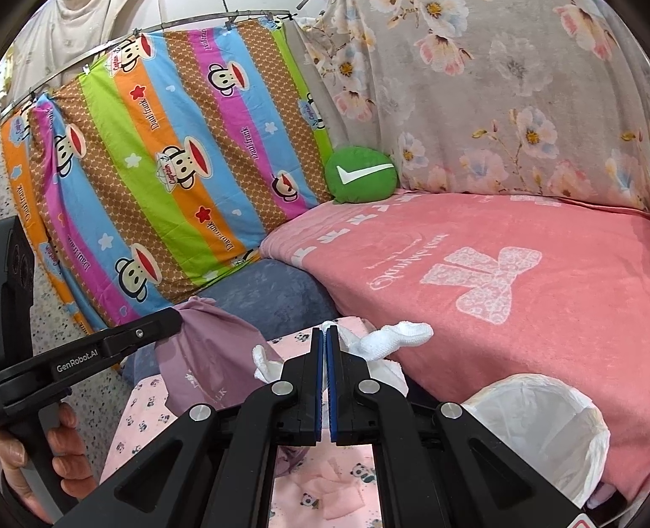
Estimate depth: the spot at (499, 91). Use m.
0.554 m
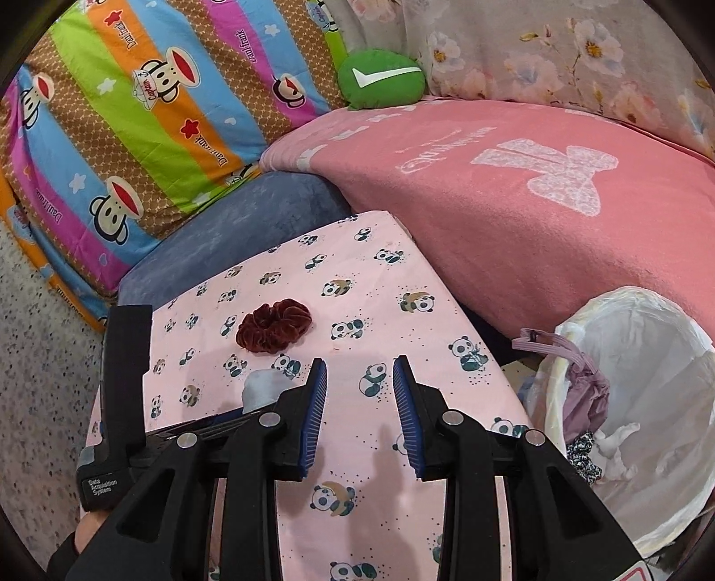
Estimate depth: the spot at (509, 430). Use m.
0.164 m
